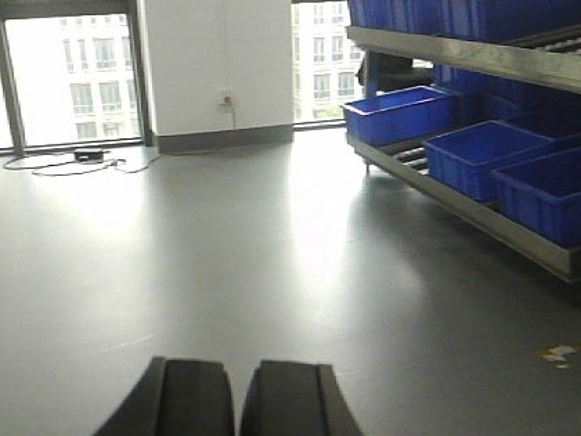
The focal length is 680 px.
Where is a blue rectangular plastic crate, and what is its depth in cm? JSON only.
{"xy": [396, 115], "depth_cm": 300.3}
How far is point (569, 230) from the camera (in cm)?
190.1
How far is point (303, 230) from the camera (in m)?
2.754
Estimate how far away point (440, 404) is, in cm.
164.2
